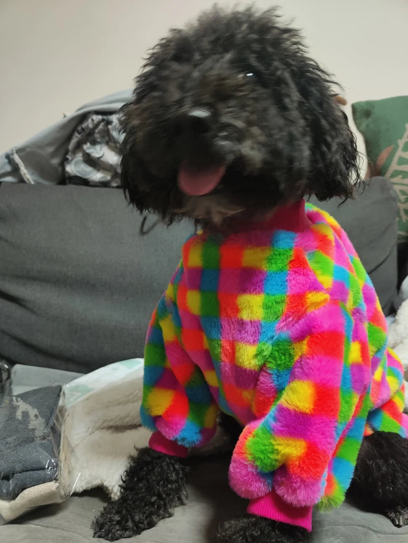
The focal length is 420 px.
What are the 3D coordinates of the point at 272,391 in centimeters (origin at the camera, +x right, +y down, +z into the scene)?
(9, 17, 58)

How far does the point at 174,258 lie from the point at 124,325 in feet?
0.75

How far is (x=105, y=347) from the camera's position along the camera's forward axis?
113cm

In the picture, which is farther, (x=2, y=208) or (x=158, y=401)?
(x=2, y=208)

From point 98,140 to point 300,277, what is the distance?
884 millimetres

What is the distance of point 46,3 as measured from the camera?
4.65 ft

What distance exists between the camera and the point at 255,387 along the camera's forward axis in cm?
60

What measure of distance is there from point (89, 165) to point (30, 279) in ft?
1.24

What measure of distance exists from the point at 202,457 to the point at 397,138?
102 cm

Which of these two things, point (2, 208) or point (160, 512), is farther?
point (2, 208)

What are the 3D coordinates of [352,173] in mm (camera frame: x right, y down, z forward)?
(224, -148, 636)

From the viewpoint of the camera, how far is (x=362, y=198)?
4.10 feet

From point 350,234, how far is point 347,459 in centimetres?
76

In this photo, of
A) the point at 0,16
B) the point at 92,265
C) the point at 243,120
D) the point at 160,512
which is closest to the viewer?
the point at 243,120

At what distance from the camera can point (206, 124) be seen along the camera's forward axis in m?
0.46

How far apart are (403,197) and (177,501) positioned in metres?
1.06

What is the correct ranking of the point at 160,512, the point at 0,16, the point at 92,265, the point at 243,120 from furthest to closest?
1. the point at 0,16
2. the point at 92,265
3. the point at 160,512
4. the point at 243,120

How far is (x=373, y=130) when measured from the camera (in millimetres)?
1246

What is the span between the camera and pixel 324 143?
552mm

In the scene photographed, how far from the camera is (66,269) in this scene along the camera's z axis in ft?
3.75

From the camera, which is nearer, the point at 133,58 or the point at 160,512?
the point at 160,512

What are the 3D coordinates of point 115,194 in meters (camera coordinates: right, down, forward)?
(-0.26, -0.22, 1.22)

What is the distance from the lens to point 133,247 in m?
1.17
